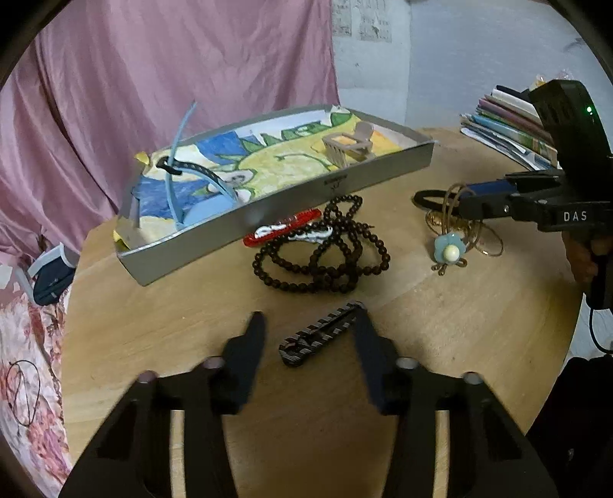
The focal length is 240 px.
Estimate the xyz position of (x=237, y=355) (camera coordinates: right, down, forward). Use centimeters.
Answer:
(-2.7, 3.7, 8.2)

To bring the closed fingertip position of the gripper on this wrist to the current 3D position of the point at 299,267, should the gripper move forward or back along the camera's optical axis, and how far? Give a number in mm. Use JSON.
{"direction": "forward", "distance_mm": 26}

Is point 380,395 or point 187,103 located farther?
point 187,103

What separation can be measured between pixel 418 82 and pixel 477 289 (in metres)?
1.195

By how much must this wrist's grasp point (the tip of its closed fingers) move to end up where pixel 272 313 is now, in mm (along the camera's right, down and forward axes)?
(-21, -2, 7)

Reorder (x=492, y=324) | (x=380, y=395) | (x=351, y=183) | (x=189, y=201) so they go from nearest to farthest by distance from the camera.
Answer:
(x=380, y=395) → (x=492, y=324) → (x=351, y=183) → (x=189, y=201)

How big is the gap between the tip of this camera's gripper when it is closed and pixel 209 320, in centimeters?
6.2

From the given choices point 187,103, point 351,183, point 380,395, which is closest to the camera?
point 380,395

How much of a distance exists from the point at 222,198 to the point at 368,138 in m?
0.162

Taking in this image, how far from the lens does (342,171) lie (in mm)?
183

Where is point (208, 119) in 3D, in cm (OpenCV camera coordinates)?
(-32.5, -45.7, 62.6)

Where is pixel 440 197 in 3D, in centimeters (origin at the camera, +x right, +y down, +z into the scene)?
(13.7, -6.4, 21.1)

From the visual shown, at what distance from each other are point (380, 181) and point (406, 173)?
0.154 ft

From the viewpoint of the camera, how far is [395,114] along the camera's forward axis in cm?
98.6

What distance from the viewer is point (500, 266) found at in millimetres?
149

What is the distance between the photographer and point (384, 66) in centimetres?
76.7

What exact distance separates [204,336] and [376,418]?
10.8 centimetres

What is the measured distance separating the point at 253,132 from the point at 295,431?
1.282ft

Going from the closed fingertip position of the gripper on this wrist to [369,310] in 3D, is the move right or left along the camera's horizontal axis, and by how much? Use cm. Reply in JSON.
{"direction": "right", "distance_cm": 3.7}

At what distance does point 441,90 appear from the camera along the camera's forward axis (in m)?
0.739

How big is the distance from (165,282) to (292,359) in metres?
0.115

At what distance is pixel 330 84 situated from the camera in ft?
2.268

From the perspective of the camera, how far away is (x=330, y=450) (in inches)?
3.30

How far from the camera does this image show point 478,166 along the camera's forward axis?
27.4cm

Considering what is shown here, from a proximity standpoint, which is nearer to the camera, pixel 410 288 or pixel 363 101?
pixel 410 288

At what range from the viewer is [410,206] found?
20.3 cm
